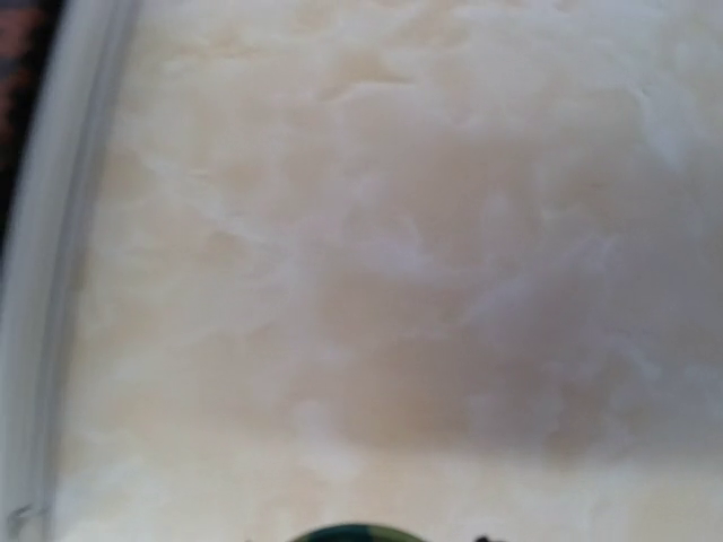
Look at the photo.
Camera distance of the point at 437,131? Close to 16.5 cm.
What's the distance between the point at 146,318 and the point at 339,408? I get 6.2 cm.
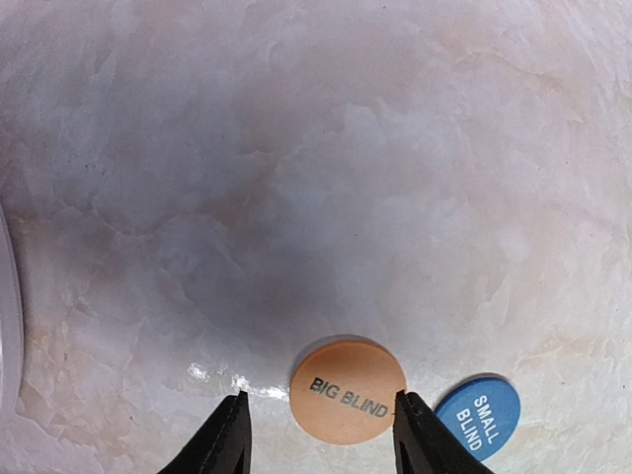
Camera distance of the point at 399,169? Close to 13.2 cm.
What's the distance between the point at 246,289 and the point at 399,169? I get 7.6 cm.
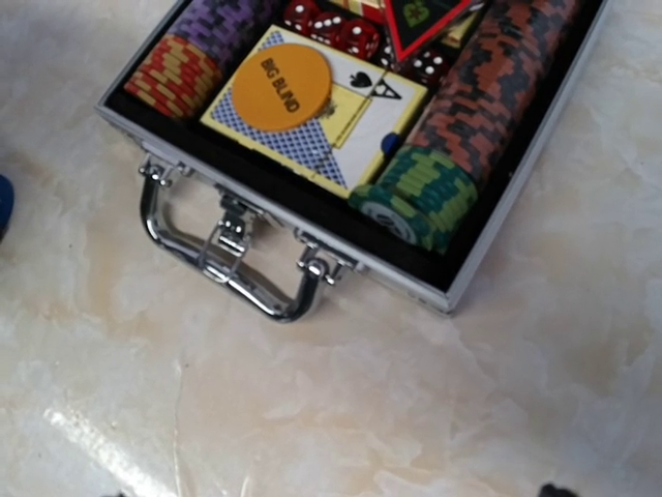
Camera distance of the point at 148,113? Close to 24.6 cm.
What's the distance between the point at 58,366 and the point at 197,312? I get 8.4 cm.
